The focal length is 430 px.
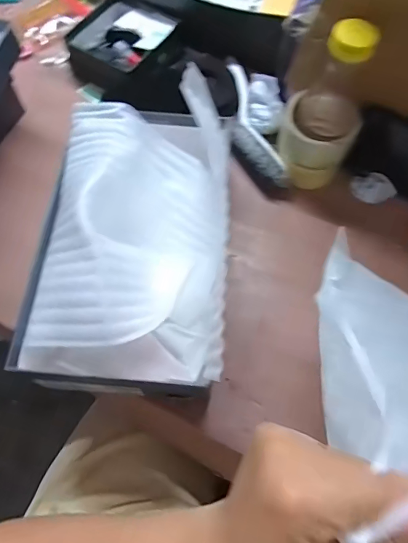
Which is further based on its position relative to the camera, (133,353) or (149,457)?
(149,457)

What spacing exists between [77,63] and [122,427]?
19.53 inches

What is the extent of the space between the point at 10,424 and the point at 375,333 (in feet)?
3.342

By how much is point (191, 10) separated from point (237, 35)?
0.078m

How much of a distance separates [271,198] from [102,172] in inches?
9.04

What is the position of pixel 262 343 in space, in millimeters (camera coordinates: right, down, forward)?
(64, 78, 477)

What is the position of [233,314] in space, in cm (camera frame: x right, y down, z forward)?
(3.3, 4.8, 49.0)

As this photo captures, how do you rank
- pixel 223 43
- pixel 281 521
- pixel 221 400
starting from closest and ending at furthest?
1. pixel 281 521
2. pixel 221 400
3. pixel 223 43

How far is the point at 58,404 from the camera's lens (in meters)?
1.050

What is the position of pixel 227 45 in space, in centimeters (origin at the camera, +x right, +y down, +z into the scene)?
(3.6, -34.3, 64.8)

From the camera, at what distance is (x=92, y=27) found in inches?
23.59

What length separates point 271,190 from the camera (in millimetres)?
549

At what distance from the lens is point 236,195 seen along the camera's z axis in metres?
0.547

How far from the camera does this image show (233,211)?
1.793 feet

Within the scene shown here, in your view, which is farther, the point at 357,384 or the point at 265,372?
the point at 265,372

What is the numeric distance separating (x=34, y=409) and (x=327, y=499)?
1021mm

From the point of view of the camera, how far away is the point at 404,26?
471mm

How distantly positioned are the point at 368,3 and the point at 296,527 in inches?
20.70

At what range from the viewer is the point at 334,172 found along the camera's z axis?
0.533m

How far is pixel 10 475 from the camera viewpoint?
3.377ft

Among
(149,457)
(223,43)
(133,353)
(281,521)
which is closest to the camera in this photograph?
(281,521)

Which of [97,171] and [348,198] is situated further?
[348,198]

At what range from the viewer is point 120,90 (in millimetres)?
577
